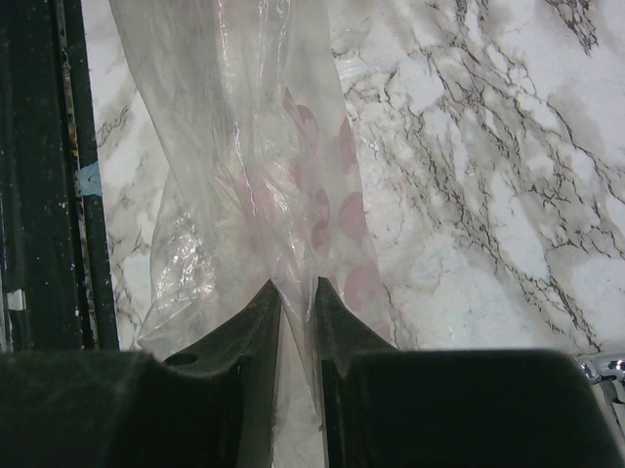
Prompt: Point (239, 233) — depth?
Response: Estimated at 0.28 meters.

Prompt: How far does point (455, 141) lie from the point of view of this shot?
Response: Roughly 0.27 meters from the viewpoint.

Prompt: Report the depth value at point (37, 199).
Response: 0.31 meters, roughly.

